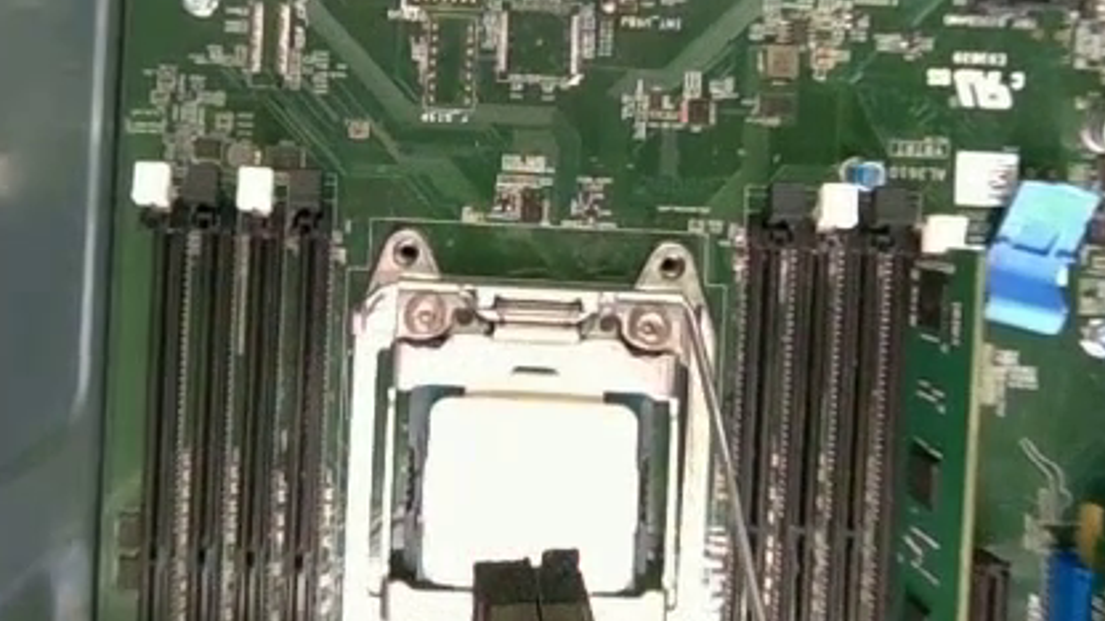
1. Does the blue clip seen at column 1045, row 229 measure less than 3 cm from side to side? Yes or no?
Yes.
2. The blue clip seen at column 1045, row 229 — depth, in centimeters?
21.6 cm.
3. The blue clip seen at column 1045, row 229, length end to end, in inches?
1.2 in.
